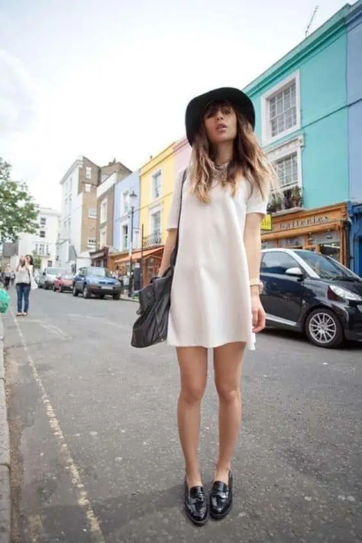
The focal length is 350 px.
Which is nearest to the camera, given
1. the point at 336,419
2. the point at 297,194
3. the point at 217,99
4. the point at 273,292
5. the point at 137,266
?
the point at 217,99

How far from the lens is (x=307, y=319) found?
594 cm

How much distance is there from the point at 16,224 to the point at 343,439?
1060 inches

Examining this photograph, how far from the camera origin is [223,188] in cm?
164

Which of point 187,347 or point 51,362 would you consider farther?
point 51,362

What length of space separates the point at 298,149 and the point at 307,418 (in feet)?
40.9

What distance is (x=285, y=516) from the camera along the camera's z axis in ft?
5.25

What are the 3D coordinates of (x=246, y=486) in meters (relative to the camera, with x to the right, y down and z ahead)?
(0.35, 1.14, 1.83)

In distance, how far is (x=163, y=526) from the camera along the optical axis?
153 cm

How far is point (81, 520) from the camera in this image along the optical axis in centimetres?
158

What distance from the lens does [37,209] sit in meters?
27.9

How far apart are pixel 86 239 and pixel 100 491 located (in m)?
36.0

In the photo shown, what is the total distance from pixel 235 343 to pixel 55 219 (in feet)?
218

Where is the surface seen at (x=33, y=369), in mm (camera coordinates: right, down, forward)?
(-1773, 1178, 4172)

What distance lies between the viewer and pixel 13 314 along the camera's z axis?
9508 mm

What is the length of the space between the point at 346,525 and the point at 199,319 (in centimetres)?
111

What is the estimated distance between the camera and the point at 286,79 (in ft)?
45.0

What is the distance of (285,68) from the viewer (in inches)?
543

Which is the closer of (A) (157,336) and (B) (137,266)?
(A) (157,336)

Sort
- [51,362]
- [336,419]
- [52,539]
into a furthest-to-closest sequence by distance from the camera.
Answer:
[51,362] > [336,419] > [52,539]

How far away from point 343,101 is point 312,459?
12.6 m

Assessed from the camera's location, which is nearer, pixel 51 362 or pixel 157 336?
pixel 157 336

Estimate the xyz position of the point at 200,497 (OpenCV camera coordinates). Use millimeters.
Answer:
(91, 1055, 1616)
